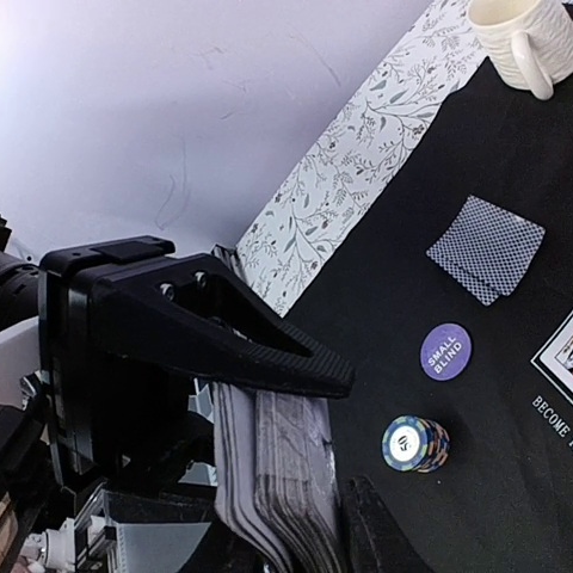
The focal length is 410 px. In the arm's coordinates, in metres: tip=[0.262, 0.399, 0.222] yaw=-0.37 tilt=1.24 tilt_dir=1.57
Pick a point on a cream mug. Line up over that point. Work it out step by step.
Cream mug: pixel (530, 38)
Going straight down, the gripper lands at: (541, 491)
Error right in the image ≈ 0.152 m (measured parallel to the ground, though from here the point appears left of the landing spot)
Error up in the image ≈ 0.314 m
Image right, in the arm's axes = (cos(yaw), sin(yaw)) = (cos(-0.37), sin(-0.37)) = (0.932, -0.362)
Image up, in the arm's axes = (-sin(yaw), cos(yaw)) = (0.362, 0.932)
Move = error right * image right + error up * image up = 0.152 * (0.932, -0.362) + 0.314 * (0.362, 0.932) = (0.255, 0.238) m
New position = tip + move = (0.262, 0.399) + (0.255, 0.238) = (0.517, 0.637) m
Distance to move = sqrt(0.255^2 + 0.238^2) = 0.349 m
Lined up before the move (within 0.02 m)? 0.349 >= 0.02, so no
